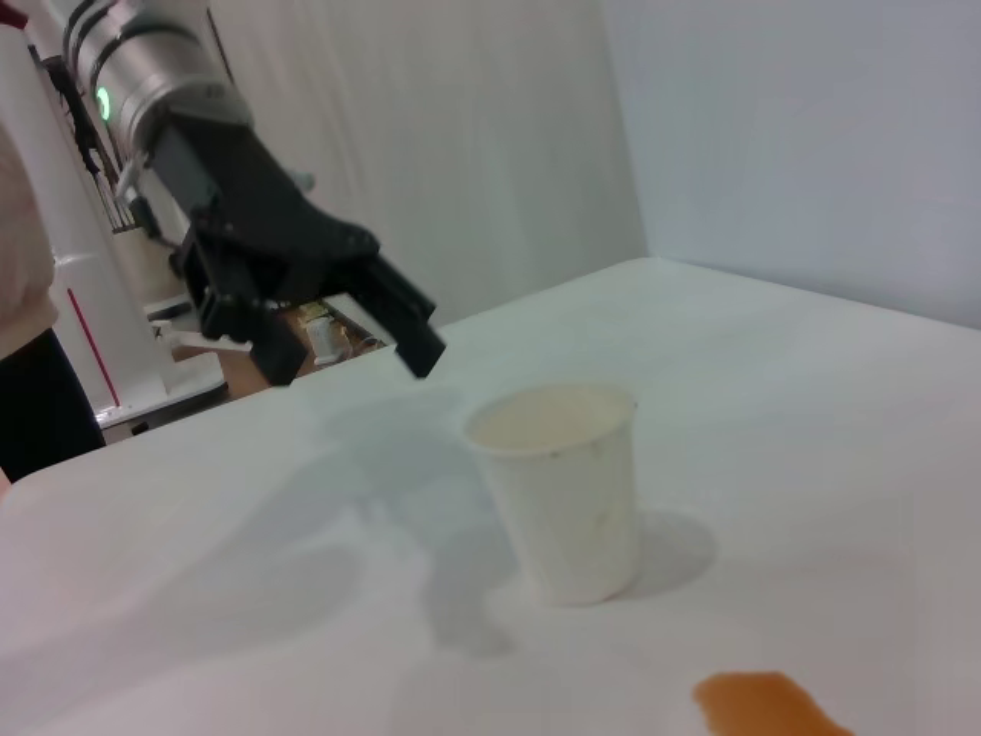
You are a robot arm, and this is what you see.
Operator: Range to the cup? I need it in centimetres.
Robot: 37.4
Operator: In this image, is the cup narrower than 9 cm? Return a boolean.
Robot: true
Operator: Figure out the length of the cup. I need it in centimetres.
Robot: 9.8
